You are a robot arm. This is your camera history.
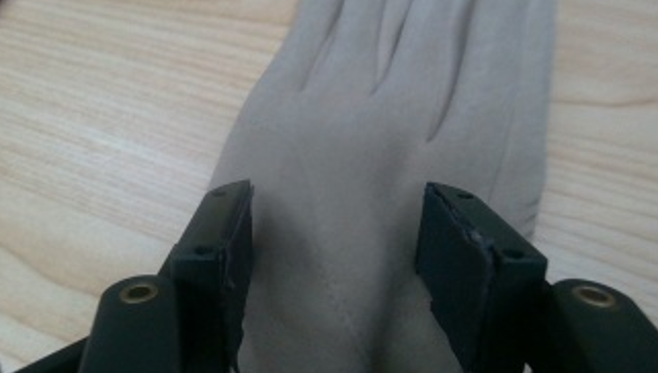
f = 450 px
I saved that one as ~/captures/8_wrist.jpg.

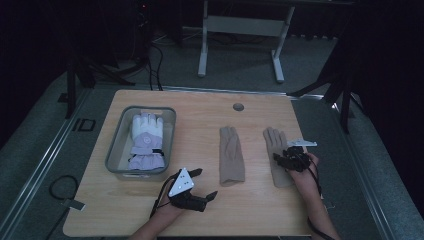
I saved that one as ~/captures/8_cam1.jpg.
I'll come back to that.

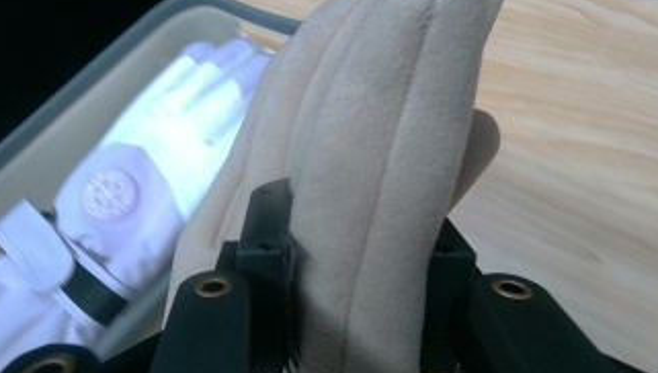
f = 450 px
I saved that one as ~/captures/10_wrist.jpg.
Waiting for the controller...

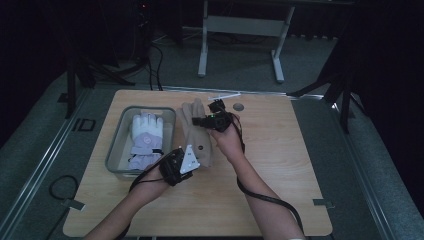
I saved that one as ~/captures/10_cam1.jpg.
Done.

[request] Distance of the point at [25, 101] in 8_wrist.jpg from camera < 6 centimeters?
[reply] No.
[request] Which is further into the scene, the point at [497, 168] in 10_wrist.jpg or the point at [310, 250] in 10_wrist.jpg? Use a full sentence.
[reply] Of the point at [497, 168] in 10_wrist.jpg and the point at [310, 250] in 10_wrist.jpg, the one farther from the camera is the point at [497, 168] in 10_wrist.jpg.
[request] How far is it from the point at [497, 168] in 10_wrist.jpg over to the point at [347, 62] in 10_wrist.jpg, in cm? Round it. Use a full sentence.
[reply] Measured in 3D, the distance from the point at [497, 168] in 10_wrist.jpg to the point at [347, 62] in 10_wrist.jpg is 22 centimeters.
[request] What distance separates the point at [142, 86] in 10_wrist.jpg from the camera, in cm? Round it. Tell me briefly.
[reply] The depth of the point at [142, 86] in 10_wrist.jpg is 33 centimeters.
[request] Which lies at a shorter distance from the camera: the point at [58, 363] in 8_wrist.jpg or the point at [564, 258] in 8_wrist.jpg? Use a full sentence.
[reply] Of the point at [58, 363] in 8_wrist.jpg and the point at [564, 258] in 8_wrist.jpg, nearest the camera position is the point at [58, 363] in 8_wrist.jpg.
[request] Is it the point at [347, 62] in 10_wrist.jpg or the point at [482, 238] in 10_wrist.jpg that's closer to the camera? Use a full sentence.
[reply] Depth-wise, of the point at [347, 62] in 10_wrist.jpg and the point at [482, 238] in 10_wrist.jpg, the nearer is the point at [347, 62] in 10_wrist.jpg.
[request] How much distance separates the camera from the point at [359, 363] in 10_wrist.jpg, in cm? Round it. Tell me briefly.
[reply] The point at [359, 363] in 10_wrist.jpg sits 8 centimeters from the camera.
